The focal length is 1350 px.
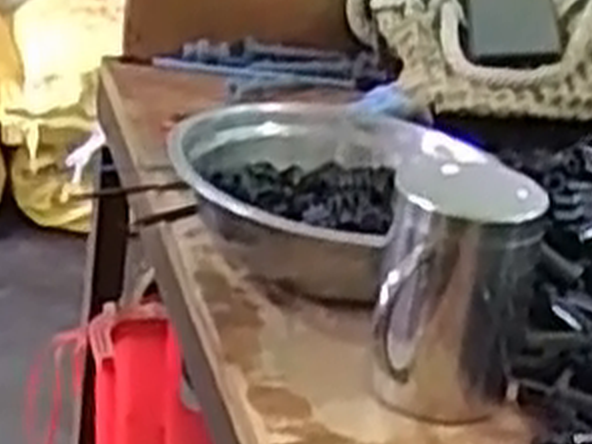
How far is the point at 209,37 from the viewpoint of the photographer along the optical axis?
45.48 inches

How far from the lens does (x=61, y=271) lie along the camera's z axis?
2.288 meters

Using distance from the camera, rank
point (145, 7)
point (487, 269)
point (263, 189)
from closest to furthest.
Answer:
point (487, 269)
point (263, 189)
point (145, 7)

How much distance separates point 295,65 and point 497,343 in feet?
1.655

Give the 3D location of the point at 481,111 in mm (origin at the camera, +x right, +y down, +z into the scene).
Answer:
(143, -86, 1038)

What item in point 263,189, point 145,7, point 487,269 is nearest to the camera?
point 487,269

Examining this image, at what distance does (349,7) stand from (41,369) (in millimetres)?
440

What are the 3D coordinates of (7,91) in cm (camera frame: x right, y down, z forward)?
(-51.0, -23.2, 243.4)

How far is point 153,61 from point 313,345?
0.467m

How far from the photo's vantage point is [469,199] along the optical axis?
0.673 metres

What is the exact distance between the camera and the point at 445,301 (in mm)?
691

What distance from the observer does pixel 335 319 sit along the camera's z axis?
0.775 metres

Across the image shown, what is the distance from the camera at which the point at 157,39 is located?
1.150m

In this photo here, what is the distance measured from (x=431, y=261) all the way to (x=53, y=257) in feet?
5.648

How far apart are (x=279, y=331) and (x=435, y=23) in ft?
1.487

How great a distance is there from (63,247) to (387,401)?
1720 mm

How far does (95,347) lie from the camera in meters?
1.122

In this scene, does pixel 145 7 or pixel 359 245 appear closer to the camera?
pixel 359 245

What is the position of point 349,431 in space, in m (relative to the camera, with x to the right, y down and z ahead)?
(0.027, 0.105, 0.677)

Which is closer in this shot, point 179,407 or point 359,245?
point 359,245

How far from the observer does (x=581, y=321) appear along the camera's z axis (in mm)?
770

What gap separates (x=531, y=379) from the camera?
0.728 metres

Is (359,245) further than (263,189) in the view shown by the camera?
No
